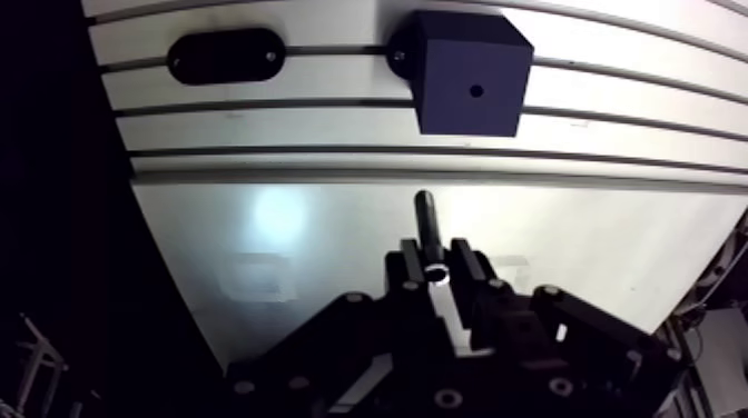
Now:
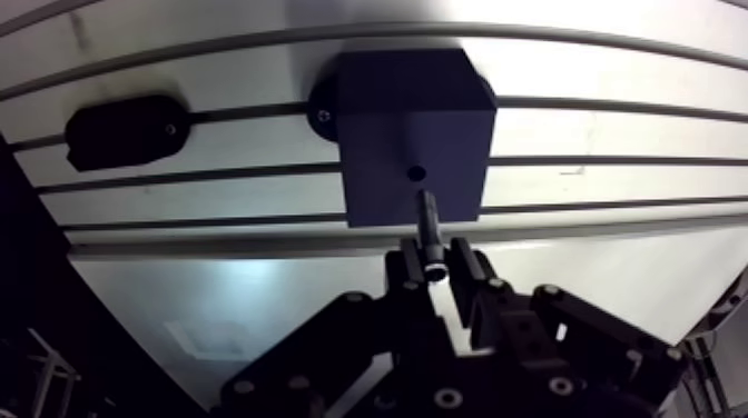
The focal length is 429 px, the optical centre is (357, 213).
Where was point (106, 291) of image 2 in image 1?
[160, 221]
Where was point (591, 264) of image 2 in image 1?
[594, 213]
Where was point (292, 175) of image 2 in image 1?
[362, 107]
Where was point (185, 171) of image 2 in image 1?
[270, 98]
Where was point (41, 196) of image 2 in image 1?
[118, 120]
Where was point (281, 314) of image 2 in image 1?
[326, 246]
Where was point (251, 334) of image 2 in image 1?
[291, 272]
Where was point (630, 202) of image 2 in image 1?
[626, 159]
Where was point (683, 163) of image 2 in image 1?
[669, 129]
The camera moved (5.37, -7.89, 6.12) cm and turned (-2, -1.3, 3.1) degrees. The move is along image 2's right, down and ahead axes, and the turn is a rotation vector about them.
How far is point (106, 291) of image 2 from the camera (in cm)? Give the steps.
In image 1: (160, 221)
Lens distortion: too large to triangulate
Depth ≈ 39.2 cm
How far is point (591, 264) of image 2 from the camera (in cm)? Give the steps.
In image 1: (594, 213)
Lens distortion: too large to triangulate
Depth ≈ 36.7 cm
